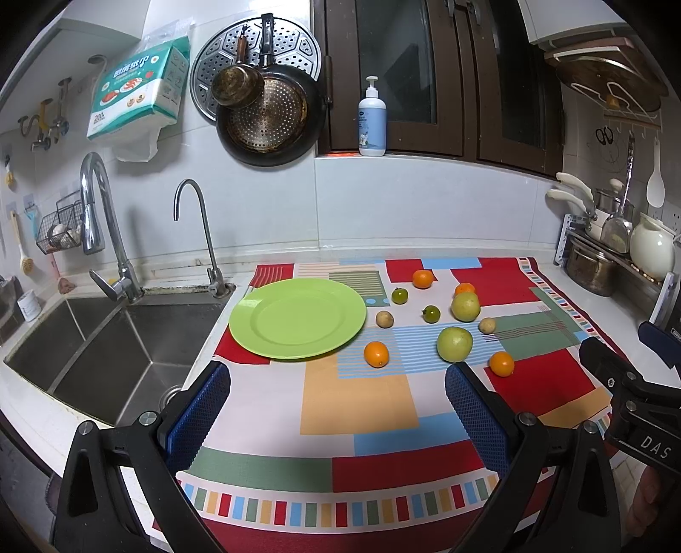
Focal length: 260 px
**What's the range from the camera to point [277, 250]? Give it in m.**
0.591 m

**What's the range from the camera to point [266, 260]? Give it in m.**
0.593 m

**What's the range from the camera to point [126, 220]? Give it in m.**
0.528 m

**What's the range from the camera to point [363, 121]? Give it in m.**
0.471 m

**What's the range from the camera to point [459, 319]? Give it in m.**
0.401 m

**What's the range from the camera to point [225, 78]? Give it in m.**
0.319 m

